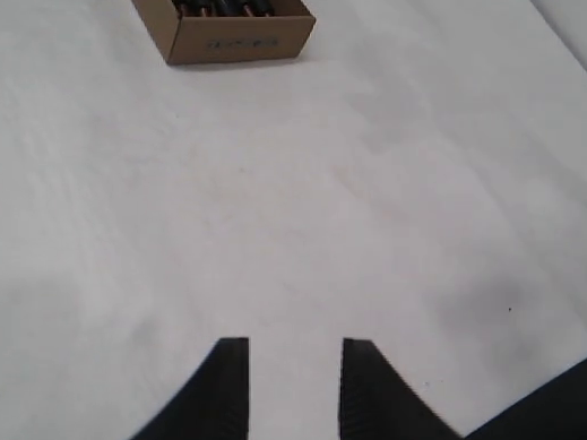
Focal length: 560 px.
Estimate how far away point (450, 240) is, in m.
0.540
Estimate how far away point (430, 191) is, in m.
0.567
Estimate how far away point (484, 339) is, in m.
0.485
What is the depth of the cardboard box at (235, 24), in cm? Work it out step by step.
Physical span ≈ 15.4 cm
Edge pixels: (145, 24), (313, 24)
Span in pixels = 313 - 145 = 168 px
Distance from the camera = focal length * physical span / span in pixels = 560 * 15.4 / 168 = 51.3 cm
